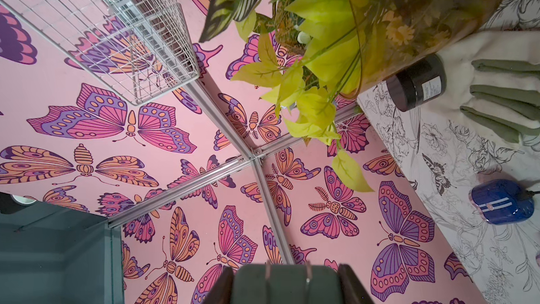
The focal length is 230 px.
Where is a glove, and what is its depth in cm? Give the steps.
Position in the image: (501, 84)
Opposite edges: (494, 31), (494, 141)
Size in pixels = 141 - 31 = 110 px
True size: about 12.6 cm
Depth = focal length * true size / size in pixels = 230 * 12.6 / 110 = 26.3 cm
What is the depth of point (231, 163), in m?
0.801
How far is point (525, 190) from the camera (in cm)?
29.0
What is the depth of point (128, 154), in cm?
60.3
